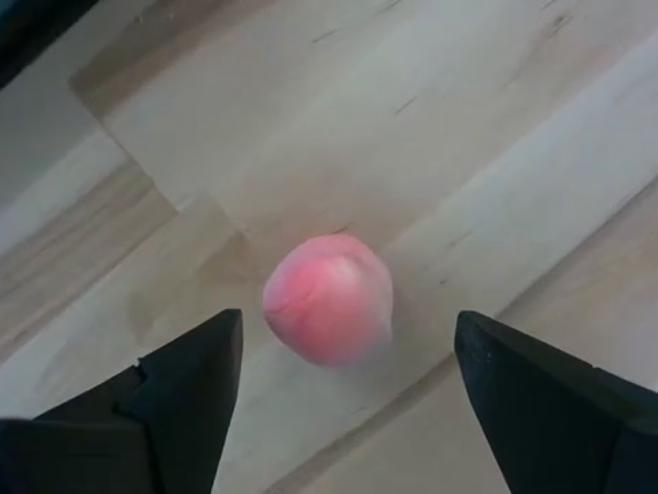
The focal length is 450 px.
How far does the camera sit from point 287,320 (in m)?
0.10

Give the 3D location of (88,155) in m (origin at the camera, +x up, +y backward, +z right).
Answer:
(0.023, -0.111, -0.062)

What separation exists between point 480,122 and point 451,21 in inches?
1.03

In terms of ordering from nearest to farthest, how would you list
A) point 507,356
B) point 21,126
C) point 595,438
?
point 595,438 → point 507,356 → point 21,126

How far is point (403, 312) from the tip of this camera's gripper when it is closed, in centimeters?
2.0

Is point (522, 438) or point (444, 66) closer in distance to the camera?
point (522, 438)

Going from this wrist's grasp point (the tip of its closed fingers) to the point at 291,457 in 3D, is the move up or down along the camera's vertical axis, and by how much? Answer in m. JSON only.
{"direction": "down", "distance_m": 0.040}

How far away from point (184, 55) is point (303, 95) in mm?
31

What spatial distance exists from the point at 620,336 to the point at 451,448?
5.7 cm

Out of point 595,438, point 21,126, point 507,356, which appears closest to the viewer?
point 595,438

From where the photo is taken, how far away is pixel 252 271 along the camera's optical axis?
11.8 cm

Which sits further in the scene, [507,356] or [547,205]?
[547,205]

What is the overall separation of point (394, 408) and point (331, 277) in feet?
0.17

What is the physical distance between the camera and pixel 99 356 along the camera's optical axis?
11.8 cm

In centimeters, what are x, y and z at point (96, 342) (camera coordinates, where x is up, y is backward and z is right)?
(-2.6, -11.8, -6.4)

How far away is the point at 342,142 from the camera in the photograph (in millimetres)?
115

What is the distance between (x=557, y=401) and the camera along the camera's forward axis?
7.0 centimetres

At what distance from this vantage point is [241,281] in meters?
0.12

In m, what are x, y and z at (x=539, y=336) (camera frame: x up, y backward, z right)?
(-0.025, -0.125, 0.058)

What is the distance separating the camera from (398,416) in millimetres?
126

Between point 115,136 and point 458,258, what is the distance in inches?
3.75

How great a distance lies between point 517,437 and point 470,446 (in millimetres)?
52

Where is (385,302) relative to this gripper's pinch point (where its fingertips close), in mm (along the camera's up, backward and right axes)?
(7, 3, 8)

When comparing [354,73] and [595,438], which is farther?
[354,73]

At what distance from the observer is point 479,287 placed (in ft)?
0.40

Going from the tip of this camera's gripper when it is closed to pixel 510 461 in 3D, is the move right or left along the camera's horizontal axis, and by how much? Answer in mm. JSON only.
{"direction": "right", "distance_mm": 29}

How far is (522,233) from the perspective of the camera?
121 mm
